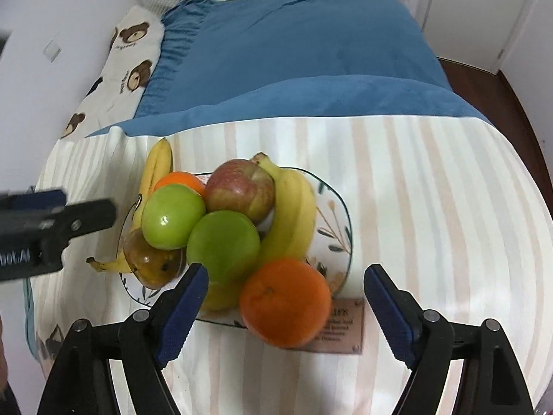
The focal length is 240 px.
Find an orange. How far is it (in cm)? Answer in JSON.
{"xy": [285, 300], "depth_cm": 14.0}
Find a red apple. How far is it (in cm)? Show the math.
Position in the image: (239, 186)
Endpoints: (208, 180), (274, 197)
Apparent size = √((274 − 208)² + (197 − 180)²) = 68 px
True size ≈ 5.9 cm
Distance = focal length × true size ÷ apparent size = 240 × 5.9 ÷ 68 = 20.8 cm
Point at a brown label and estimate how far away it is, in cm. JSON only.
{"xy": [341, 335], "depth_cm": 16.8}
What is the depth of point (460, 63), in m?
1.142
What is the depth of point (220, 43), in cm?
77.2
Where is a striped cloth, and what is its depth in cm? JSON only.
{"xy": [445, 206], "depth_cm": 18.7}
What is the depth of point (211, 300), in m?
0.182
